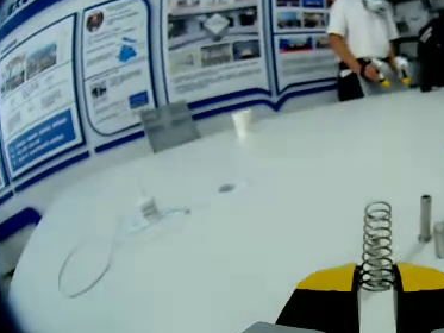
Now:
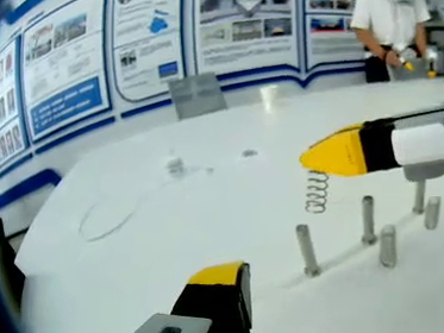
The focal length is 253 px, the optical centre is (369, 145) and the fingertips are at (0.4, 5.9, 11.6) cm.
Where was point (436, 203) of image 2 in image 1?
[442, 230]
